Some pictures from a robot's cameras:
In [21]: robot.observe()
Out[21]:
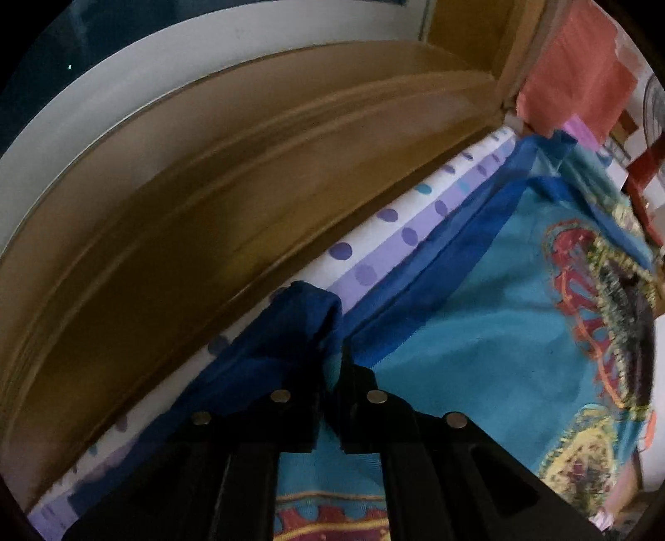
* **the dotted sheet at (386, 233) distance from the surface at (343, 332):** 67 millimeters
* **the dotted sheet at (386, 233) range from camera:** 153 millimeters
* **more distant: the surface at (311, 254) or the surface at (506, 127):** the surface at (506, 127)
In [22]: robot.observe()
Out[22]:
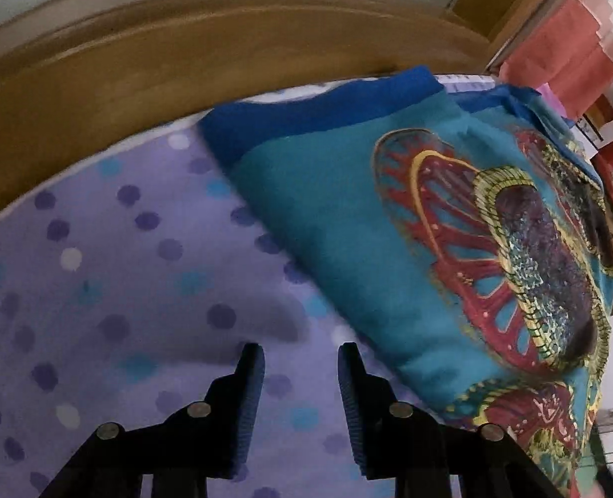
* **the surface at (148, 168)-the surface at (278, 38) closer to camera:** the surface at (148, 168)
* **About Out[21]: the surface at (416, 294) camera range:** 141 millimeters
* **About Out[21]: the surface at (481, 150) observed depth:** 203 millimeters
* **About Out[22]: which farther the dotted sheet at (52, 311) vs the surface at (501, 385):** the surface at (501, 385)
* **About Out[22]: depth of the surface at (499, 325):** 173 millimeters
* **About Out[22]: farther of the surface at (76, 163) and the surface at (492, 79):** the surface at (492, 79)
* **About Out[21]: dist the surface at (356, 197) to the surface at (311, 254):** 50 millimeters
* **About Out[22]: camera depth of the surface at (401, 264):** 169 millimeters
